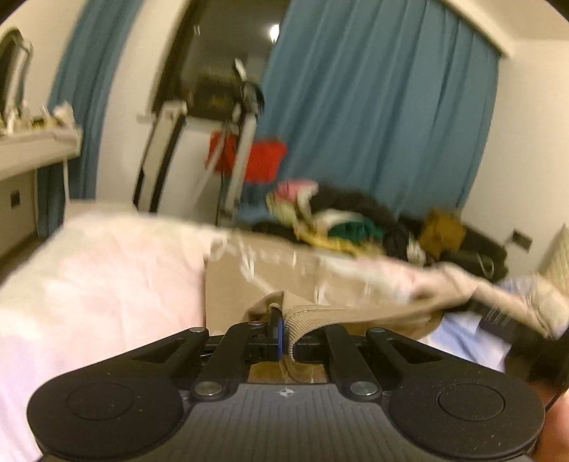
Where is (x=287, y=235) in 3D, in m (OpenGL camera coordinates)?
(0.003, 0.045, -1.198)

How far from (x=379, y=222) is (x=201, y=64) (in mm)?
1511

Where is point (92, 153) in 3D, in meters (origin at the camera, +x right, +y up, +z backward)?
(-1.244, 0.593, -1.281)

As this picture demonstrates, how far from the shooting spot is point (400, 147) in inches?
58.80

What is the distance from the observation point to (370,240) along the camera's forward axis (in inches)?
50.72

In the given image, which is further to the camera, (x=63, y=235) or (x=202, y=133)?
(x=202, y=133)

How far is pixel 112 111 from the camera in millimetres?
1267

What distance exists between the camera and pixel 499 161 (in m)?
1.39

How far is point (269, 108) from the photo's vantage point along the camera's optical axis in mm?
1349

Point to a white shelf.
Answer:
(35,146)

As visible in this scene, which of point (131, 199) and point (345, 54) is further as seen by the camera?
point (131, 199)

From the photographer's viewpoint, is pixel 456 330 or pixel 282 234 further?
pixel 282 234

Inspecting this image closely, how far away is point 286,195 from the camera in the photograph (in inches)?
52.82

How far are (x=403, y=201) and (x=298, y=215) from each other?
2.529ft

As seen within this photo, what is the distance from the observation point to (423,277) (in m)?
0.63

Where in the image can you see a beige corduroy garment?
[355,313]

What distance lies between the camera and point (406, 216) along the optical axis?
66.20 inches

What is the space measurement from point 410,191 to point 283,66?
114.4cm

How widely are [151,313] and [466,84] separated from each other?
2237 mm
